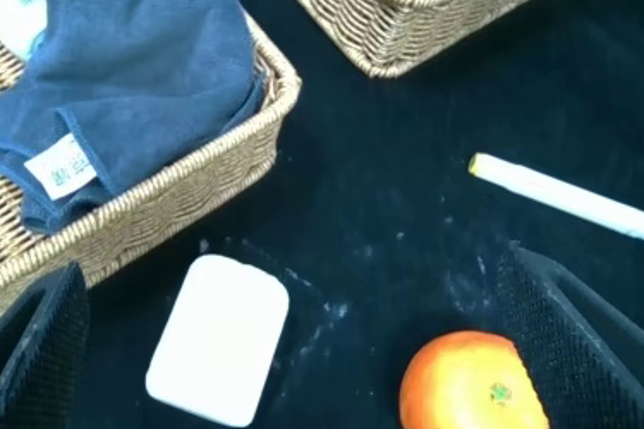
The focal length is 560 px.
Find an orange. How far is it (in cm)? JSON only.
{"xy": [473, 416], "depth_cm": 26.7}
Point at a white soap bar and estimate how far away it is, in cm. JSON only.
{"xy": [225, 325], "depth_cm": 29.6}
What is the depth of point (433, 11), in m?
0.353
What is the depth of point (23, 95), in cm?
32.9
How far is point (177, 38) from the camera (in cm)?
29.7
